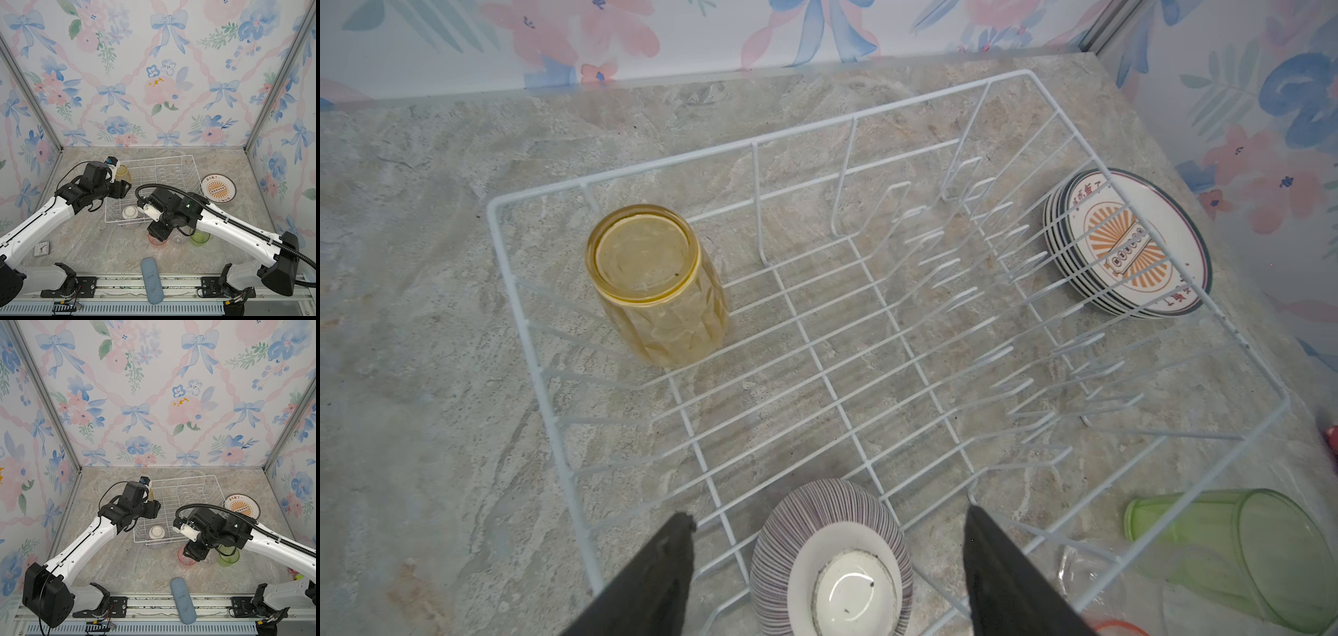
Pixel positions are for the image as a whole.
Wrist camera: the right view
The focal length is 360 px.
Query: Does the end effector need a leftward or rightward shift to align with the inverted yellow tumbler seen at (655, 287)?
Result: Left
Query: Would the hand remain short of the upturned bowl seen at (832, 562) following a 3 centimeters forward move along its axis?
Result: Yes
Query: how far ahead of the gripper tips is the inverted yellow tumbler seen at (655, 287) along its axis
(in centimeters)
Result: 13.3 centimeters
